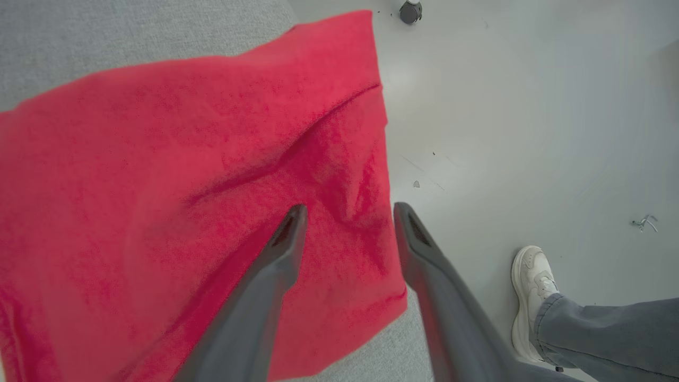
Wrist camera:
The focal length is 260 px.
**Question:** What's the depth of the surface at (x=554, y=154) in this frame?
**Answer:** Roughly 1052 mm from the viewpoint.

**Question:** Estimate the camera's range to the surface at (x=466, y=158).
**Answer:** Close to 925 mm.

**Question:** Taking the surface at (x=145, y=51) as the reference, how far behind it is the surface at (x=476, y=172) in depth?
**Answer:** Looks like 743 mm.

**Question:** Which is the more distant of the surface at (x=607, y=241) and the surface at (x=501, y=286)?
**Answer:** The surface at (x=607, y=241) is more distant.

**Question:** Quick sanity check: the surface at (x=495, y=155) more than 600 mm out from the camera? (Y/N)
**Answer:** Y

